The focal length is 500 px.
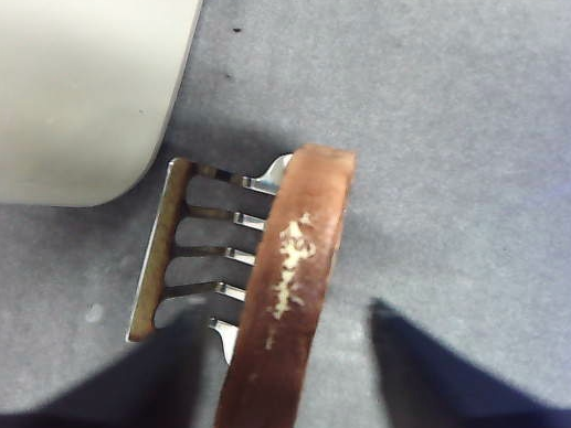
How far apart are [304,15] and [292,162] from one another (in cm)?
15.7

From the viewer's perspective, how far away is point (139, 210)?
0.28 metres

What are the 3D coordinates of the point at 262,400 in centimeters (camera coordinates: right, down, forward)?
(-0.5, 4.0, 10.7)

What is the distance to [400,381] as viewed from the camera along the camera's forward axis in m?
0.10

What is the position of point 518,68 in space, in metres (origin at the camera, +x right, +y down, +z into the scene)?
(0.108, -0.068, 0.234)

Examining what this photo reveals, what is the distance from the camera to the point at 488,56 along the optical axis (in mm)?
237

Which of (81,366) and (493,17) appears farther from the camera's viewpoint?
(81,366)

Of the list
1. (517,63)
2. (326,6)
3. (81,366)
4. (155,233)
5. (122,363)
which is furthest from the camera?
(81,366)

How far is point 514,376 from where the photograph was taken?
9.20 inches

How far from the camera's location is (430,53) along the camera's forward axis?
24.3cm

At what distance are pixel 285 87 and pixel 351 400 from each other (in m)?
0.16

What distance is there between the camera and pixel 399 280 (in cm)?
24.5

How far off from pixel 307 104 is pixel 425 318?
121 millimetres

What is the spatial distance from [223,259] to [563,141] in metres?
0.17

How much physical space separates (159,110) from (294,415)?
17.3cm

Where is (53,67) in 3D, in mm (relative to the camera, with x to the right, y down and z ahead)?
(-76, -48, 166)

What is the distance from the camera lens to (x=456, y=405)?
8.0 cm

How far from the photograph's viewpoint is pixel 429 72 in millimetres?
243

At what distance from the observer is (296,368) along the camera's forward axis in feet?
0.35

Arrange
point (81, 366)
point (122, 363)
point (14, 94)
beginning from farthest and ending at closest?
point (81, 366) > point (14, 94) > point (122, 363)

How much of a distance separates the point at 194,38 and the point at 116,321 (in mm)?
160

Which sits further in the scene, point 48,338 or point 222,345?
point 48,338
